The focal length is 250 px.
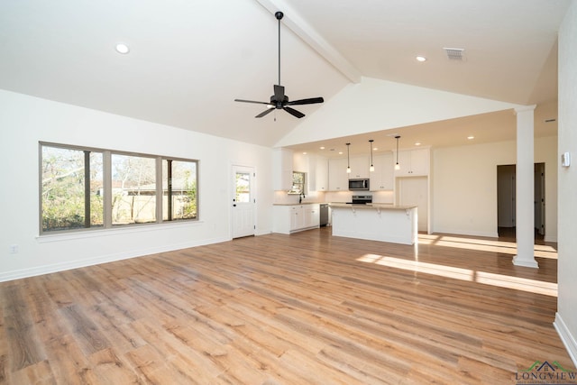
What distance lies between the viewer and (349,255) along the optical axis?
5.01 m

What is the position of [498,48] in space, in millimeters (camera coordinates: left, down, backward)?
(-2323, -1598, -2801)

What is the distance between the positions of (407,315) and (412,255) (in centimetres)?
269

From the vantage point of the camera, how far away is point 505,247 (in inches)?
221

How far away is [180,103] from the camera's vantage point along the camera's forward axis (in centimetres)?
494

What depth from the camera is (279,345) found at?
2.09m

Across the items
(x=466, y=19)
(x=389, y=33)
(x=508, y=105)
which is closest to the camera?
(x=466, y=19)

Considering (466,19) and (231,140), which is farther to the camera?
(231,140)

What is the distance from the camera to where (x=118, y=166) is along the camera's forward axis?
4.98 metres

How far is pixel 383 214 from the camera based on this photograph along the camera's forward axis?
6.38 metres

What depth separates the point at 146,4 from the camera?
119 inches

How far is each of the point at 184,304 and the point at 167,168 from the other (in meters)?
3.69

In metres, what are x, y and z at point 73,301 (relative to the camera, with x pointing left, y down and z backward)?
(2.54, 1.29, -2.99)

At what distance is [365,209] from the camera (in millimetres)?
6652

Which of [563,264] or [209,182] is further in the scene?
[209,182]

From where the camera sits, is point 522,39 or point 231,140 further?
point 231,140

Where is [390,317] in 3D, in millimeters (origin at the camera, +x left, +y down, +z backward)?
(-1022, 1252, -2525)

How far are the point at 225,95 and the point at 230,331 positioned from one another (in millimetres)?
4286

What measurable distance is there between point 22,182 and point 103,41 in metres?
2.50

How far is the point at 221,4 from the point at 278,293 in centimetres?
375

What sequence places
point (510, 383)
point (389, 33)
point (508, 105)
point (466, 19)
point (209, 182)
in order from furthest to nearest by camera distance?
point (209, 182)
point (508, 105)
point (389, 33)
point (466, 19)
point (510, 383)

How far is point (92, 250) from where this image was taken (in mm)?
4535

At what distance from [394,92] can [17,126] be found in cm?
656
